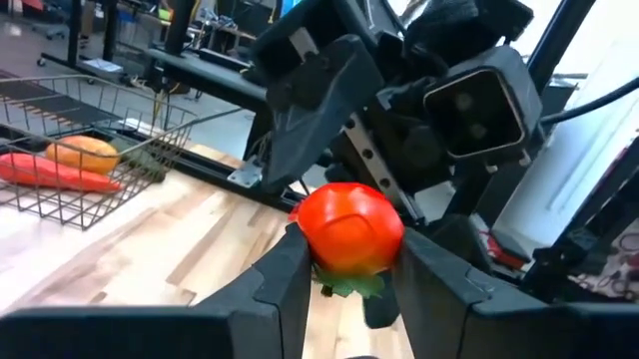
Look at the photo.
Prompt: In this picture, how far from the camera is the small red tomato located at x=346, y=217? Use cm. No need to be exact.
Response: The camera is 9 centimeters from the small red tomato located at x=346, y=217.

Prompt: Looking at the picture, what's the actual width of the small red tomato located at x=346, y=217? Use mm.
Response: I'd estimate 27 millimeters.

